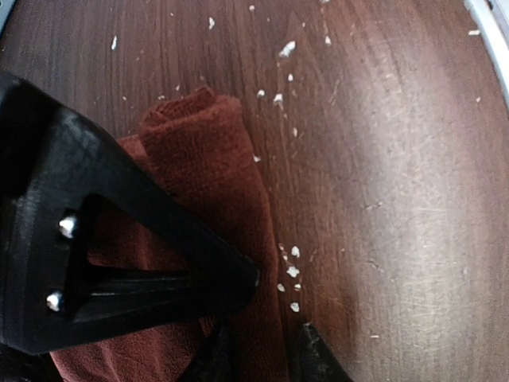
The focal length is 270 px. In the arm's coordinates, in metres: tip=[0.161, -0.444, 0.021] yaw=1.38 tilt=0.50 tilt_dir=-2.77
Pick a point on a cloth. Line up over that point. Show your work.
Cloth: at (192, 142)
Going straight down, the gripper lands at: (268, 330)
Offset right in the picture ≈ -0.026 m
Offset up in the picture ≈ 0.073 m
Picture right, in the arm's axes = (cos(yaw), sin(yaw)) = (cos(1.38), sin(1.38)) = (0.190, 0.982)
Picture up, in the arm's axes = (-sin(yaw), cos(yaw)) = (-0.982, 0.190)
Move = offset right * picture right + offset up * picture up = -0.026 * (0.190, 0.982) + 0.073 * (-0.982, 0.190) = (-0.077, -0.012) m
New position = tip + move = (0.161, -0.444) + (-0.077, -0.012) = (0.084, -0.456) m
Distance to move = sqrt((-0.077)^2 + (-0.012)^2) = 0.078 m
Lined up before moving (within 0.02 m)? 0.078 >= 0.02, so no
